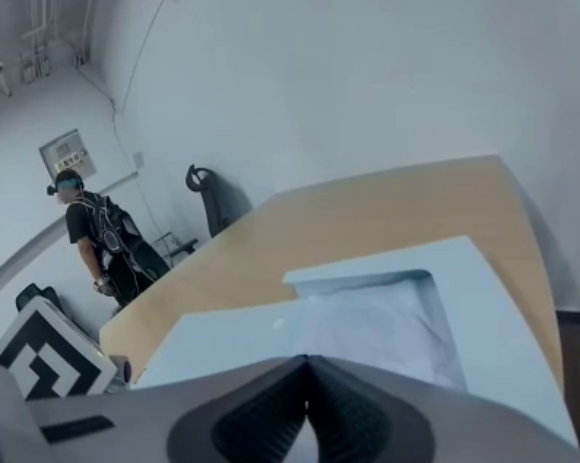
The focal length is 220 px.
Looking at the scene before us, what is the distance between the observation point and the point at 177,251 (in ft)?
5.669

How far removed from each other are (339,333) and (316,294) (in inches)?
2.89

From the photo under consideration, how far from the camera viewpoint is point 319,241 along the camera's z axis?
19.33 inches

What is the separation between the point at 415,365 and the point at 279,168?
1.063 metres

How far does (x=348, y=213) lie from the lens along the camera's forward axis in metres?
0.558

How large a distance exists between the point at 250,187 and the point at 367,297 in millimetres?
1179

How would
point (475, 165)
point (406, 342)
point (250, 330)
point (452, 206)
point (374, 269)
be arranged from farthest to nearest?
point (475, 165) > point (452, 206) > point (250, 330) > point (374, 269) > point (406, 342)

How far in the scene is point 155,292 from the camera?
0.671 metres

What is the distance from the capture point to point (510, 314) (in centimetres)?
11.2

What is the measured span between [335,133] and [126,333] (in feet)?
3.189

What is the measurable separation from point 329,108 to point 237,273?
2.272 feet

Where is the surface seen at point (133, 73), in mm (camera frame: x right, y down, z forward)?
(-1352, -1350, 1474)

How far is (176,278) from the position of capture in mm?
701

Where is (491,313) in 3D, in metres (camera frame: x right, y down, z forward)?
(0.154, 0.062, 0.123)

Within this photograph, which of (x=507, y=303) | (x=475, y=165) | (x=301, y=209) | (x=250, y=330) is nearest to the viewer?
(x=507, y=303)

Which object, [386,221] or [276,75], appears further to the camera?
[276,75]

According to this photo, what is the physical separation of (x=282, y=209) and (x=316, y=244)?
407 mm

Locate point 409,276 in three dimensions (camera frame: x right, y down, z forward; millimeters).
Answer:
(139, 52, 230)

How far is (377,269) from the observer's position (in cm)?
23.4

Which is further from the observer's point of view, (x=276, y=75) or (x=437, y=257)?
(x=276, y=75)

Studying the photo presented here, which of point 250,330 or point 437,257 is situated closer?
point 437,257

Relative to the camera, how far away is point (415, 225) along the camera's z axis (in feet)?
1.239

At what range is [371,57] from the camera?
59.3 cm
